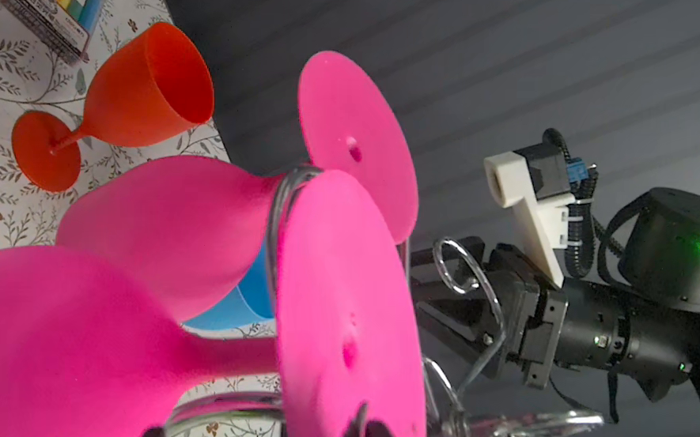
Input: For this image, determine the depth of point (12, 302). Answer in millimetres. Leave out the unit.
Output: 142
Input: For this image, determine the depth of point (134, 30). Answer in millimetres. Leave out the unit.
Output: 624
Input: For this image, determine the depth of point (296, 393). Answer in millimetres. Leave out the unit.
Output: 94
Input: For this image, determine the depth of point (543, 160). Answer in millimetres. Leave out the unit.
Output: 393
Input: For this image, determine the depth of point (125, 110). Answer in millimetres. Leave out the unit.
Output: 383
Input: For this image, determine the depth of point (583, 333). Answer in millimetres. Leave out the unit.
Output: 413
